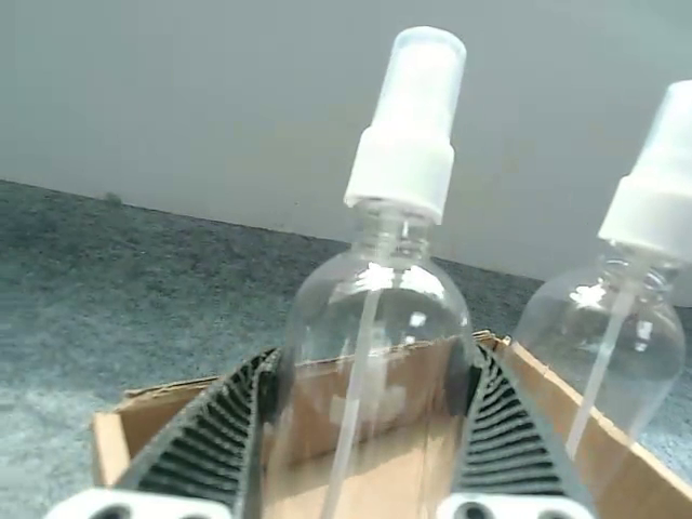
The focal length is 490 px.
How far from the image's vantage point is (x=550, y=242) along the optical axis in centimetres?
38.9

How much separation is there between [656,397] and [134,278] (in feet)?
0.728

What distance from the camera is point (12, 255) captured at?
23.1 centimetres

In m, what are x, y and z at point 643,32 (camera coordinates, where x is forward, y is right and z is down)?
(0.324, 0.190, -0.151)

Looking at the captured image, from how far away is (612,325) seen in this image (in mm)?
126

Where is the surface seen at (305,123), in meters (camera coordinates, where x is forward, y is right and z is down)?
(0.312, -0.034, -0.087)

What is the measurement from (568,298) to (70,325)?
0.620ft

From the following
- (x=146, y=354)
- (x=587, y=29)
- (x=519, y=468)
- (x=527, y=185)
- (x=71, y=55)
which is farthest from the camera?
(x=527, y=185)

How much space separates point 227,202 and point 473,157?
0.567 feet

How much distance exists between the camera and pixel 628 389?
0.416ft

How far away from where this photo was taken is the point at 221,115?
0.301 metres

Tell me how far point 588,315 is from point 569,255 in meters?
0.291

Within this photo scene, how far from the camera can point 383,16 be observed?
0.956 feet

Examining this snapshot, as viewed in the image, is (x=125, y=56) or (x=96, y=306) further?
(x=125, y=56)

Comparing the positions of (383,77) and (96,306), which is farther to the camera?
(383,77)

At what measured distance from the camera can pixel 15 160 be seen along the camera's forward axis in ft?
0.961

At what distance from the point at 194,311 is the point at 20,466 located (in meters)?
0.097

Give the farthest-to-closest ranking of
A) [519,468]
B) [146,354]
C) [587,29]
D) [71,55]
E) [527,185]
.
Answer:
[527,185] → [587,29] → [71,55] → [146,354] → [519,468]

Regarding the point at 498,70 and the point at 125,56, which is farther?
the point at 498,70

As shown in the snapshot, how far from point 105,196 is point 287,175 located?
0.378 feet

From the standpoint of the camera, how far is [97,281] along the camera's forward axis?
0.760ft

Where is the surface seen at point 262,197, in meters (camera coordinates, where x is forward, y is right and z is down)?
(0.330, -0.066, -0.042)

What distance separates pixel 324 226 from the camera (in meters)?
0.347
